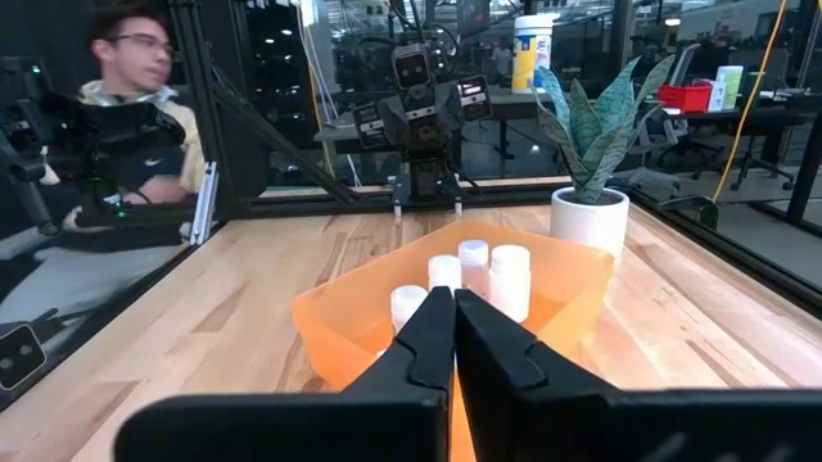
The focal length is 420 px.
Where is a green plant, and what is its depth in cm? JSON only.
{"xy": [592, 130], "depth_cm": 50.7}
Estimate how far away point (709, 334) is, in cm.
38.0
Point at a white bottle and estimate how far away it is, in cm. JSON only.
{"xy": [509, 275], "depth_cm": 38.7}
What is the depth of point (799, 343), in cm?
36.0
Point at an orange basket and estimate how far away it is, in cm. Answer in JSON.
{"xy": [341, 312], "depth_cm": 38.2}
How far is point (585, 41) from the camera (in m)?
3.17
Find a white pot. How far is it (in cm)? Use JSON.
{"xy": [592, 225], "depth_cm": 50.9}
